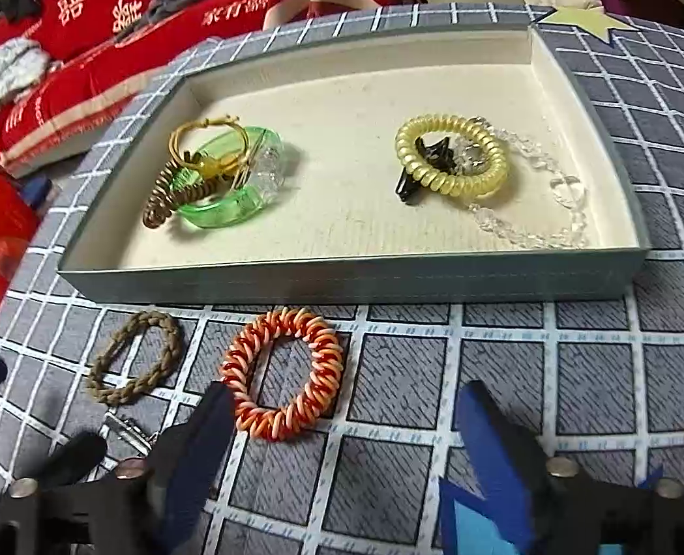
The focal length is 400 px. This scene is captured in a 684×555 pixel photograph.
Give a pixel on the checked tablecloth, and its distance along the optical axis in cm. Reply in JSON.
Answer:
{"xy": [681, 395], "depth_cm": 11.1}

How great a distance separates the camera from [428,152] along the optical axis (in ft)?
0.605

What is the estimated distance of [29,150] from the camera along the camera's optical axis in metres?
1.301

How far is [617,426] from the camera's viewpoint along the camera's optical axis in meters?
0.114

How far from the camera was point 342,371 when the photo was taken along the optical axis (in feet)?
0.511

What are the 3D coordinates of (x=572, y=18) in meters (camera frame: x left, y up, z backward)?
(-0.228, 0.259, -0.287)

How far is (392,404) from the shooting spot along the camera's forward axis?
0.144 meters

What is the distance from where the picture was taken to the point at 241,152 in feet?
0.771

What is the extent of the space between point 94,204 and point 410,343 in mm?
212

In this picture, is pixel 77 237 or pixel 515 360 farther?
pixel 77 237

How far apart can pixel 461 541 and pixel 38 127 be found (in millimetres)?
1815

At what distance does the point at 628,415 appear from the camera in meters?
0.115

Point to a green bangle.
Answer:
(229, 199)

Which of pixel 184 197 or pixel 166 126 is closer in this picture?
pixel 184 197

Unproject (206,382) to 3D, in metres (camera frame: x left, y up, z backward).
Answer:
(0.061, -0.047, -0.168)

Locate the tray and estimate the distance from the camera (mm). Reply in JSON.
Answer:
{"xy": [355, 278], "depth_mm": 151}

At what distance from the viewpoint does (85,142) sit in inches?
51.13

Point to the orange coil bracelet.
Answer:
(283,372)

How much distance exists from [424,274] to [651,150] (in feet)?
0.579

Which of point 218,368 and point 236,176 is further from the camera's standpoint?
point 236,176

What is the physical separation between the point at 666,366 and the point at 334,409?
0.137m
